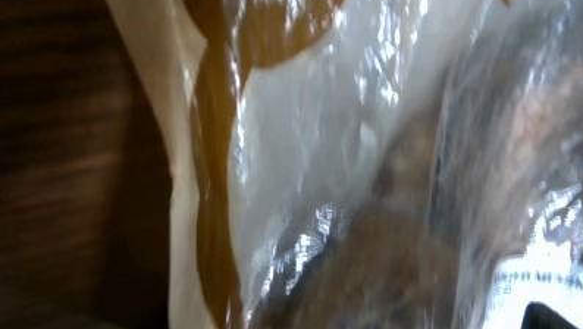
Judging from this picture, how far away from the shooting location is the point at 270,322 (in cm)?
9.8

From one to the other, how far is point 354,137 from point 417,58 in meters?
0.019

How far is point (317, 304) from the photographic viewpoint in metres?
0.099

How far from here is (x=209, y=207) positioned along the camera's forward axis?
0.278 feet

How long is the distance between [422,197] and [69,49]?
6.9cm

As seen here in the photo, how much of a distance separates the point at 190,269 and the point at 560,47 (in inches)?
3.68

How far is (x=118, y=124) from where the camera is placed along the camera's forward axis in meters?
0.076

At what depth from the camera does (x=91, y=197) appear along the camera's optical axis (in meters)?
0.081

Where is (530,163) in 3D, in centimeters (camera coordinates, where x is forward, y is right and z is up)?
(11.3, 6.0, 0.0)

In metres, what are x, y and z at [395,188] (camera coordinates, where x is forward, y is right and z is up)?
(0.096, 0.021, -0.005)

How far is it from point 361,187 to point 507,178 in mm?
42

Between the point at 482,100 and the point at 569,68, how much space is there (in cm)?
2.9

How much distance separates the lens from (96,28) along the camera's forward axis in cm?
6.9

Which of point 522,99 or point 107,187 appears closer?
point 107,187

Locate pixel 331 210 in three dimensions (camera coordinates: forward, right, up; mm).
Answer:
(92, 8, -9)

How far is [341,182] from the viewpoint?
90mm

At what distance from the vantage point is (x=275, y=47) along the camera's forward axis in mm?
76

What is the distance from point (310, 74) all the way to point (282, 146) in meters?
0.013

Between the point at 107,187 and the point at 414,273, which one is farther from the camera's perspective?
the point at 414,273

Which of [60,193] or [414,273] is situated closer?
[60,193]

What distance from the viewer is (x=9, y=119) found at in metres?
0.071
